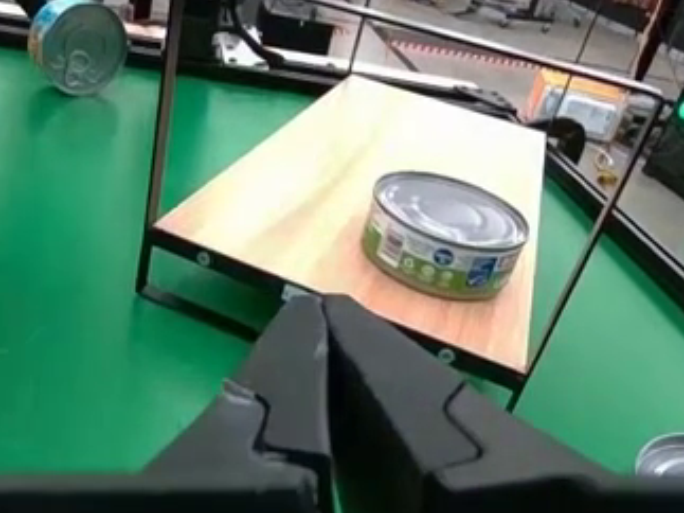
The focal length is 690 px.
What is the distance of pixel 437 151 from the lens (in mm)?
555

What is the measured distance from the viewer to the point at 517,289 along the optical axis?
0.390 metres

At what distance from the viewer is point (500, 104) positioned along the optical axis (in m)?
0.832

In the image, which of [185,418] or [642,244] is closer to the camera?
[185,418]

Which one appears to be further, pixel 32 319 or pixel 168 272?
pixel 168 272

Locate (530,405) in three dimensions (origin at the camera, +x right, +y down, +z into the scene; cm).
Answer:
(9.7, 7.8, 38.4)

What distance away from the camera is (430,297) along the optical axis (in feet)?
1.179

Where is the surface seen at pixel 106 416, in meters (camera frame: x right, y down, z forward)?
(-0.103, 0.070, 0.293)

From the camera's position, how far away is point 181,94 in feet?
2.200

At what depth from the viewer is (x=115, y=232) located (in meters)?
0.422

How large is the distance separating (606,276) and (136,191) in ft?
1.160

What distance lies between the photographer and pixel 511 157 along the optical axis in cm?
58.7

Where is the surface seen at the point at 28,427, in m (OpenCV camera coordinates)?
(-0.131, 0.072, 0.275)

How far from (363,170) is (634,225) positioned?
0.858 ft

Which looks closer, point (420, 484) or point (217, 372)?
point (420, 484)

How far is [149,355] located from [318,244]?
0.356ft

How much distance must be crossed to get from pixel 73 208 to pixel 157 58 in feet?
1.135

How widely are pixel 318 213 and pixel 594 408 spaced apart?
0.183 metres

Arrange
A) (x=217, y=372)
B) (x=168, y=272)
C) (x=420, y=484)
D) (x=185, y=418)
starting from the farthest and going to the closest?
(x=168, y=272)
(x=217, y=372)
(x=185, y=418)
(x=420, y=484)

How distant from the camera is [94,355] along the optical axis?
32.3 cm

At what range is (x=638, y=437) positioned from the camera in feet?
1.255

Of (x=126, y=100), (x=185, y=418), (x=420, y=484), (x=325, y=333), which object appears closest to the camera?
(x=420, y=484)

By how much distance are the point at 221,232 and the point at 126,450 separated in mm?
127
